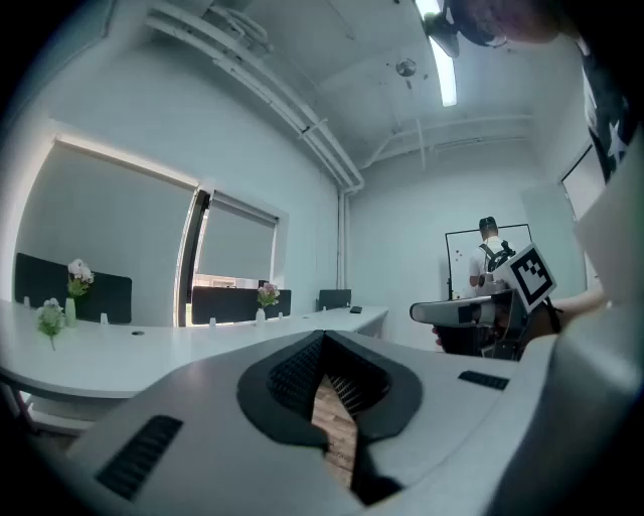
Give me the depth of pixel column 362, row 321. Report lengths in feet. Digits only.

4.0

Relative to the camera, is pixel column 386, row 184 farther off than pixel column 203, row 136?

yes

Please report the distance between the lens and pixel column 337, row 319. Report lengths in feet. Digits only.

4.3

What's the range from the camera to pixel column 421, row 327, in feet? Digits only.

6.0

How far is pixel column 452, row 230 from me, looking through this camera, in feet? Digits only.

5.8

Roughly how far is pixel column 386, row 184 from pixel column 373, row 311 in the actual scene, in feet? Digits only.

6.8

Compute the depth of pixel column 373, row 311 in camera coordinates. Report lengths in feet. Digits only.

5.6

